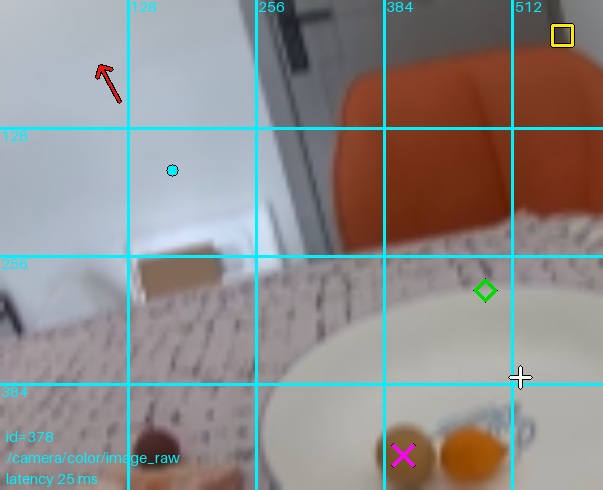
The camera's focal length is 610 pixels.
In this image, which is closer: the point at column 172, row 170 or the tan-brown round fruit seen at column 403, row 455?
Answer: The tan-brown round fruit seen at column 403, row 455
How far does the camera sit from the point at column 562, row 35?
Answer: 161.9 cm
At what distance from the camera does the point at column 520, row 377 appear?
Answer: 30.6 cm
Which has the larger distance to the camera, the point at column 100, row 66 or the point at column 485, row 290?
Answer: The point at column 100, row 66
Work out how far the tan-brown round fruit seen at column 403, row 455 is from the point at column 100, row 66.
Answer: 171.5 cm
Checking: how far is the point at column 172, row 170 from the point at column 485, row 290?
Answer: 154.9 cm
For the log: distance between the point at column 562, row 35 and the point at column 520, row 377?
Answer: 162.4 cm
